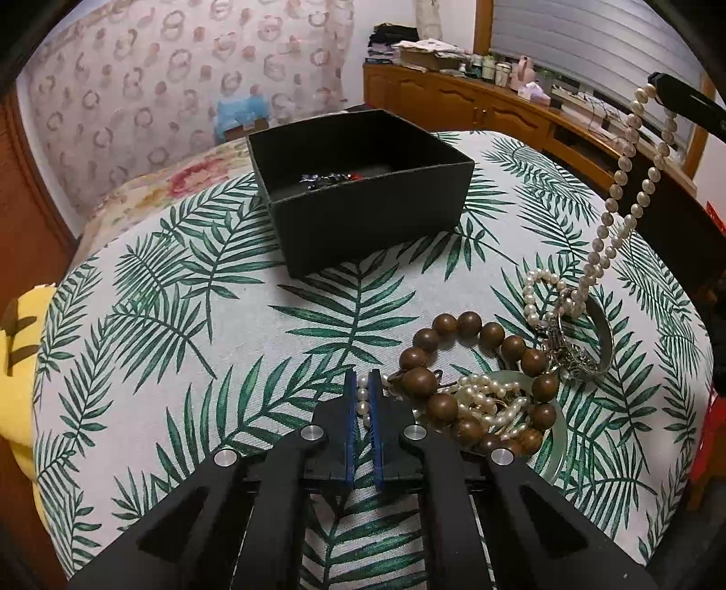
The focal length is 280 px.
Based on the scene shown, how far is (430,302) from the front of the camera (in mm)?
158

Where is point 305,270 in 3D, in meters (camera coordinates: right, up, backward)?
(-0.034, 0.023, -0.163)

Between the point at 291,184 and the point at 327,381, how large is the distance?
18.2cm

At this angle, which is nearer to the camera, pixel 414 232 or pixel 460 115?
pixel 414 232

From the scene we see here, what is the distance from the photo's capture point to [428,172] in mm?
142

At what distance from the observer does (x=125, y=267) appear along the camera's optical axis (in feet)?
0.590

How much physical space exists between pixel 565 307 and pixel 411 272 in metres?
0.103

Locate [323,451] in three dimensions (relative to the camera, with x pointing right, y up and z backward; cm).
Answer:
(-1.1, -4.1, -7.3)

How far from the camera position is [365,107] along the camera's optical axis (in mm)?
1191

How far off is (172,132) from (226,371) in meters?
2.017

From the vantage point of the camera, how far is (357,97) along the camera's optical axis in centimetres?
175.2

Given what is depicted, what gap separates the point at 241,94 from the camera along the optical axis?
1.333m

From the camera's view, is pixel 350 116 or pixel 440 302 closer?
pixel 440 302

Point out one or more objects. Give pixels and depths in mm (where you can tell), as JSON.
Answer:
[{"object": "pearl necklace", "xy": [620, 177]}, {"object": "wooden bead bracelet", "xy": [477, 363]}, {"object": "pale green bangle", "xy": [561, 436]}, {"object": "silver bangle", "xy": [589, 344]}, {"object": "leaf-print cloth", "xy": [182, 317], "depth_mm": 152}, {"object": "black box", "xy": [358, 195], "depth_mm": 135}]

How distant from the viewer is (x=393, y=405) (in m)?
0.092

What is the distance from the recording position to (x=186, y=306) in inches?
6.16

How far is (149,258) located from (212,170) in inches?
36.62

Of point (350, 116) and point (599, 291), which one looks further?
point (350, 116)
